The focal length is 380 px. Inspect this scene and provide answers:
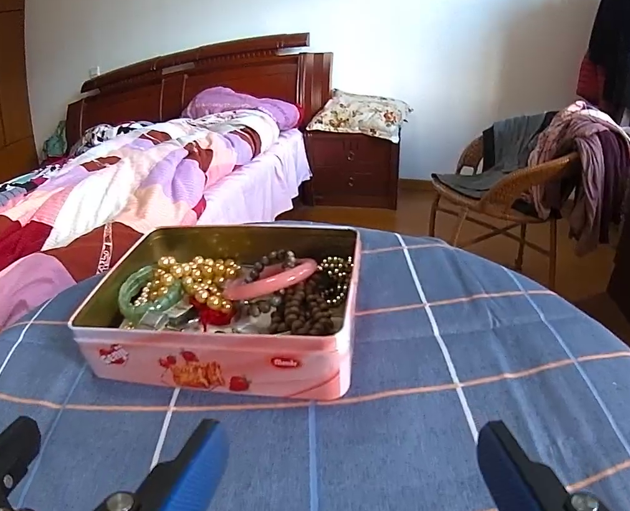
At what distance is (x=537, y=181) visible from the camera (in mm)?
925

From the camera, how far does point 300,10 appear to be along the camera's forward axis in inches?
82.01

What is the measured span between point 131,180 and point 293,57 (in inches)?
63.27

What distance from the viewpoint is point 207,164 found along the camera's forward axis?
111.1 centimetres

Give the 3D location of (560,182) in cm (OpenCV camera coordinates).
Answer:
(70.3, -24.6, 94.0)

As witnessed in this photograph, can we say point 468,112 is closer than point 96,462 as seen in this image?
No

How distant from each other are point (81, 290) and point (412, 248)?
33.8 centimetres

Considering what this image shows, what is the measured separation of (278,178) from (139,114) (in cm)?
140.3

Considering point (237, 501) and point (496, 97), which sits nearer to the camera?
point (237, 501)

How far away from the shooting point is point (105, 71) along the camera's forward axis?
2406 mm

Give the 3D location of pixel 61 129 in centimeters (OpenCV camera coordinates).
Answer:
(-203.8, -111.2, 247.6)

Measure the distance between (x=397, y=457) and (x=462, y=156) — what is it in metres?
1.436

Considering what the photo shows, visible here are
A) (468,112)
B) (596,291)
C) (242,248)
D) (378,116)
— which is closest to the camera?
(242,248)

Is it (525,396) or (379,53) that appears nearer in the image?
(525,396)

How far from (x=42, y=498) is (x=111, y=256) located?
54.0 centimetres

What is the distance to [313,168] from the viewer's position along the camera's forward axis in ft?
7.065

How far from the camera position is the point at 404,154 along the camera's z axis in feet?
7.809

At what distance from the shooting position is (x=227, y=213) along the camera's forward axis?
1180mm

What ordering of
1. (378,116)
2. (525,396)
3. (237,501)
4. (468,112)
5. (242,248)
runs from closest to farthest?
(237,501) < (525,396) < (242,248) < (378,116) < (468,112)

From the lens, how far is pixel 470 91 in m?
2.123

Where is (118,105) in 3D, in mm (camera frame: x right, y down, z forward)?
(-1397, -1126, 2331)

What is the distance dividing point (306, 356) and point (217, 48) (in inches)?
98.74

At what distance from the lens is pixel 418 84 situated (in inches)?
85.37
